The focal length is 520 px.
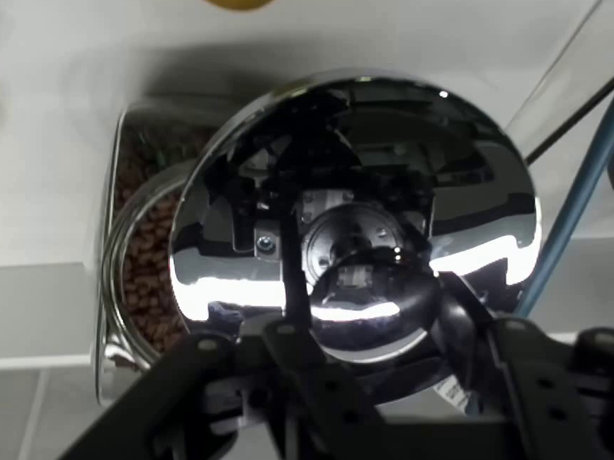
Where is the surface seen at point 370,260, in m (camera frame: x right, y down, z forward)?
(0.020, 0.010, 0.166)

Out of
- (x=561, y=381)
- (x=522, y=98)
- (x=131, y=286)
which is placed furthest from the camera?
(x=522, y=98)

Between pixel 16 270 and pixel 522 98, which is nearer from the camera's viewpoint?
pixel 522 98

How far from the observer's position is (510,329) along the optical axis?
0.13 m

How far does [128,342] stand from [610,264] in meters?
0.45

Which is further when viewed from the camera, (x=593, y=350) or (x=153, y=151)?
(x=153, y=151)

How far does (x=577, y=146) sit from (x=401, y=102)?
0.31 m

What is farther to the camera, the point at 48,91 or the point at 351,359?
the point at 48,91

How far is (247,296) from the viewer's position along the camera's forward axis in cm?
18.4

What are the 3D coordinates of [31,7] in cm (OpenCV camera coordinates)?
(-16.4, -13.2, 30.3)

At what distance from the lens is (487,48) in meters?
0.35

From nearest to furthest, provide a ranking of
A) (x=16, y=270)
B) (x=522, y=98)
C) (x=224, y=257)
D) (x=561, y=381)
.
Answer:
(x=561, y=381) < (x=224, y=257) < (x=522, y=98) < (x=16, y=270)

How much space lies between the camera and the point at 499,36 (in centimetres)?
34.0

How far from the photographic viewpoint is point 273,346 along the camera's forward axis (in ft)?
0.39

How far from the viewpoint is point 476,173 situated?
175 millimetres

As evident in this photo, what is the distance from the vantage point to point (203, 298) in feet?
0.60

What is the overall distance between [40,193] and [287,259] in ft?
1.09

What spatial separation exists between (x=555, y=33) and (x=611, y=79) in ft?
0.21

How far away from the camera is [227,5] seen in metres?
0.26

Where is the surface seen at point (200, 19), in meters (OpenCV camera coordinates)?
(-0.066, -0.128, 0.317)

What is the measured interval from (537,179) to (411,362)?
12.40 inches

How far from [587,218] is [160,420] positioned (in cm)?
49.7

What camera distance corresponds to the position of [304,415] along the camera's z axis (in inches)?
3.62
